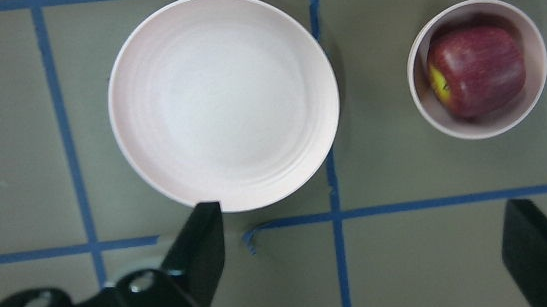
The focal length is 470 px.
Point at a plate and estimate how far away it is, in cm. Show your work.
Pixel: (225, 102)
Edges: (109, 83), (337, 121)
Size in pixels = sqrt((337 - 109)**2 + (121 - 83)**2) = 231 px
Real size ~ 19.7 cm
Distance from the camera = focal length * real size / size in pixels = 470 * 19.7 / 231 = 40.1 cm
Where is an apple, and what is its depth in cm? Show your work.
Pixel: (476, 74)
Edges: (430, 83), (522, 55)
Size in pixels = sqrt((522 - 430)**2 + (83 - 55)**2) = 96 px
Real size ~ 7.8 cm
Distance from the camera = focal length * real size / size in pixels = 470 * 7.8 / 96 = 38.2 cm
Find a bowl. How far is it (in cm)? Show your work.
Pixel: (478, 11)
Edges: (414, 100), (541, 37)
Size in pixels = sqrt((541 - 414)**2 + (100 - 37)**2) = 142 px
Real size ~ 12.0 cm
Distance from the camera = focal length * real size / size in pixels = 470 * 12.0 / 142 = 39.7 cm
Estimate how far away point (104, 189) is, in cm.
44.1
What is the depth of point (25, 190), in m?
0.434
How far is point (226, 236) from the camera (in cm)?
46.2
